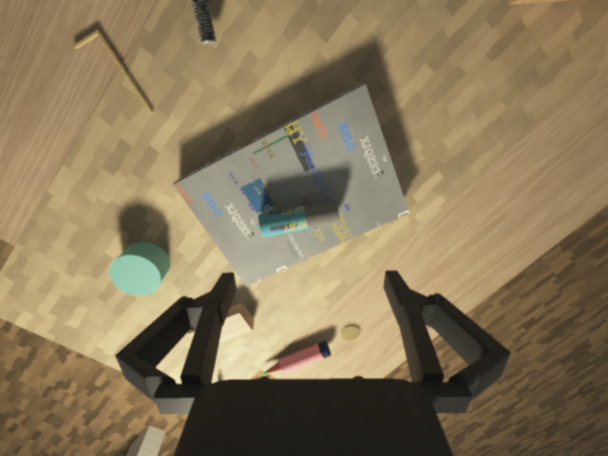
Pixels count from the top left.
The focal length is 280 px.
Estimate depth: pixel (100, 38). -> 0.21 m
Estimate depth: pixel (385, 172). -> 0.25 m
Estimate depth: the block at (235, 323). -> 0.31 m
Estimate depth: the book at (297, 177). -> 0.25 m
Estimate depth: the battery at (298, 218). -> 0.24 m
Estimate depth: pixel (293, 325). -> 0.34 m
